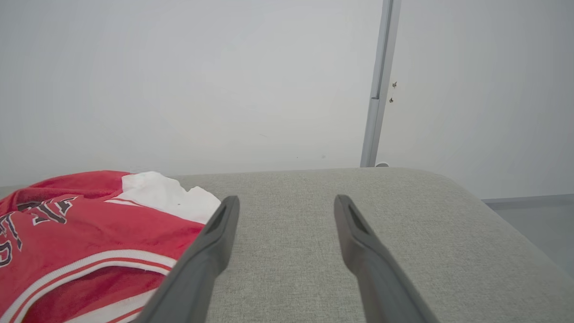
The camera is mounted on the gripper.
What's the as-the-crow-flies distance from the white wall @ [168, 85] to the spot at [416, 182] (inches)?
~21.5 inches

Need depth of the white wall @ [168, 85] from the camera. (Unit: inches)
~20.0 inches

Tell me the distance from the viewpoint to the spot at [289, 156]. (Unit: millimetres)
~624 millimetres

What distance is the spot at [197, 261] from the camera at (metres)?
~0.072 metres

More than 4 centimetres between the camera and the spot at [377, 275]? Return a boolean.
True

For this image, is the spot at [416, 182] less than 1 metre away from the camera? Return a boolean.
True

